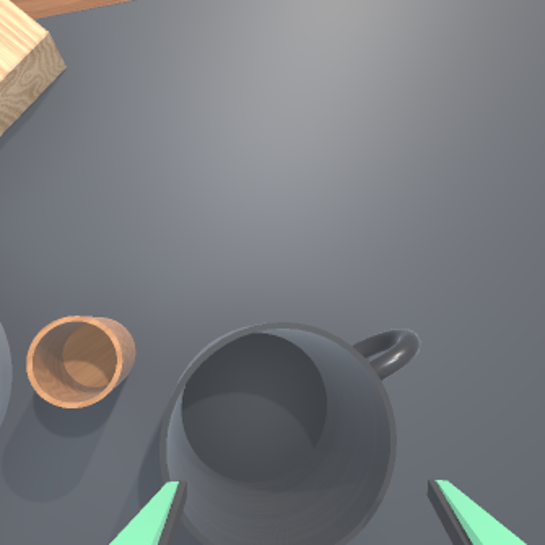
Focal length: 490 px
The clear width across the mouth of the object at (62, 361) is 3 cm.
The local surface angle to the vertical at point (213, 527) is 1 deg.
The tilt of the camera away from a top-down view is 11 deg.
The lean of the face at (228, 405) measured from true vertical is 90 deg.
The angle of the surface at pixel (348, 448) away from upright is 3 deg.
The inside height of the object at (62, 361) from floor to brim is 5 cm.
